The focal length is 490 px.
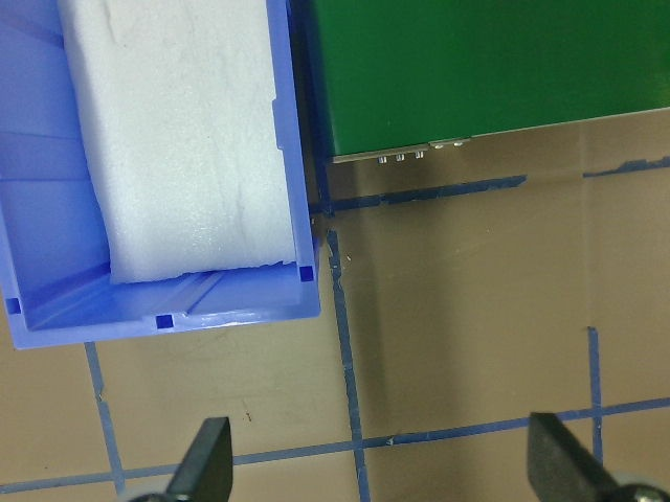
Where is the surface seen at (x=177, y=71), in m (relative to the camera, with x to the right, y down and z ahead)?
(-0.129, -0.146, 0.390)

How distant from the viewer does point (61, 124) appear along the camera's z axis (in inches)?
14.79

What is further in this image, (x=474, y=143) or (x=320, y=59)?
(x=474, y=143)

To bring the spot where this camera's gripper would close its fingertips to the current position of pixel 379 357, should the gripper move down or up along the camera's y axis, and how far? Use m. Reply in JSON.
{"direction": "down", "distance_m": 0.043}

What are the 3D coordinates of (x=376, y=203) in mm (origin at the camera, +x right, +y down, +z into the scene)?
(35, -46, 446)

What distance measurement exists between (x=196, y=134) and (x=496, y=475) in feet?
1.43

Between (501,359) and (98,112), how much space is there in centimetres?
42.3

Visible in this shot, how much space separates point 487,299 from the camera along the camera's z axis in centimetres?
46.4

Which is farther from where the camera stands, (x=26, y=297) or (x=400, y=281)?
(x=400, y=281)

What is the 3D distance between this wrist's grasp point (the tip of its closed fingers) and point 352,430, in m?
0.34

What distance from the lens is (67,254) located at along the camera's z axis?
36.6 centimetres

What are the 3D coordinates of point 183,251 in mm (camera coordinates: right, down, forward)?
(-131, -1, 411)

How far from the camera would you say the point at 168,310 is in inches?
12.69

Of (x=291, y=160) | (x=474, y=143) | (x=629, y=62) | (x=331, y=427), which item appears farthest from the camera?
(x=331, y=427)

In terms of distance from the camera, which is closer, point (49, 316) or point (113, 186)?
point (49, 316)

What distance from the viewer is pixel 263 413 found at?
47.5 centimetres

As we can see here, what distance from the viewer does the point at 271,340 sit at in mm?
463

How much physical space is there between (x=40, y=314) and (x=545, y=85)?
39.4 cm

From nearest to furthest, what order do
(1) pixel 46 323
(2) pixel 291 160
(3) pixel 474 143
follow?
(2) pixel 291 160
(1) pixel 46 323
(3) pixel 474 143

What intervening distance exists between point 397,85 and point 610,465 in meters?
0.44

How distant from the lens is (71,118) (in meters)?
0.39

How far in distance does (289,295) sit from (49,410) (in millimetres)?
305

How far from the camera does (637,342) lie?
476 mm

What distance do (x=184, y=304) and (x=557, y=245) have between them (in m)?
0.34

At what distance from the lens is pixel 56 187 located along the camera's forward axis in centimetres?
36.1

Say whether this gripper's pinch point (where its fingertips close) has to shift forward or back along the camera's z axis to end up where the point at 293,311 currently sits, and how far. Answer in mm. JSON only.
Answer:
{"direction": "forward", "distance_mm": 155}

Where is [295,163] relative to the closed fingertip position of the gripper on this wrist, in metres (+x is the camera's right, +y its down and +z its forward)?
(-0.039, -0.113, 0.142)
